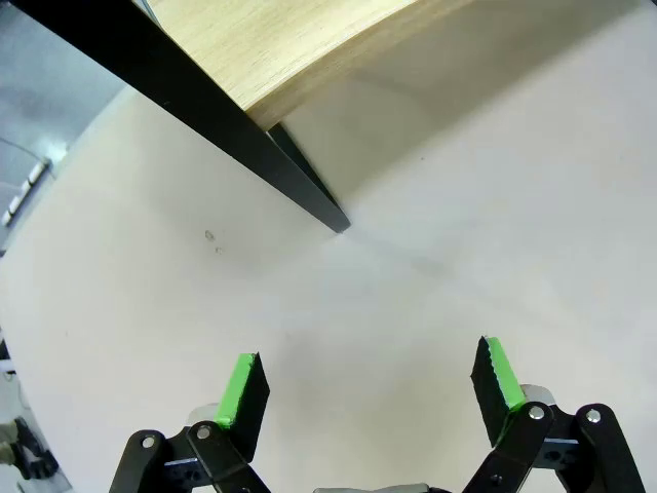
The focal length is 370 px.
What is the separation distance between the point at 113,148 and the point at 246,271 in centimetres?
18.5

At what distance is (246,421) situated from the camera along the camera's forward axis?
10.6 centimetres

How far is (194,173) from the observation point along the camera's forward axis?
275 millimetres

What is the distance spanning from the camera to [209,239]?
0.871 ft

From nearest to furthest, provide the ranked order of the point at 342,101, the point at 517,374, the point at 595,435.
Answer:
1. the point at 595,435
2. the point at 517,374
3. the point at 342,101

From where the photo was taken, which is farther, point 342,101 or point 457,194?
point 342,101

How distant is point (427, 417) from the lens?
8.76 inches

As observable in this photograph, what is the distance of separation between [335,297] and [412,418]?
0.096 m

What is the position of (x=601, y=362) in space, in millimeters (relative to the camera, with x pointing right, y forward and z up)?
(190, 202, -77)

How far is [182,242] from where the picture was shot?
27.0 centimetres

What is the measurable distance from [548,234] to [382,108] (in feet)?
0.478

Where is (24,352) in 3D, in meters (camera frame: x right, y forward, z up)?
(-0.334, 0.299, -0.111)

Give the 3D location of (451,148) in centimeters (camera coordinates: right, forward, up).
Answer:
(8.4, 23.9, 7.1)

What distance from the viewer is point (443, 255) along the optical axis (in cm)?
23.3

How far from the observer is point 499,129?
0.234 meters

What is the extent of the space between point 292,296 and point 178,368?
108 mm

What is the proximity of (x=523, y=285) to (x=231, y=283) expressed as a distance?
0.200 metres

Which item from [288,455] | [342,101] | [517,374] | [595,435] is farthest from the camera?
[342,101]

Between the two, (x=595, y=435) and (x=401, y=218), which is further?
(x=401, y=218)

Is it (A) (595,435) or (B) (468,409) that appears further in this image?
(B) (468,409)

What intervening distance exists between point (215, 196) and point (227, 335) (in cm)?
10.3

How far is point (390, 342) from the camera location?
23.3 centimetres

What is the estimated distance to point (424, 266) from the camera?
0.234 m
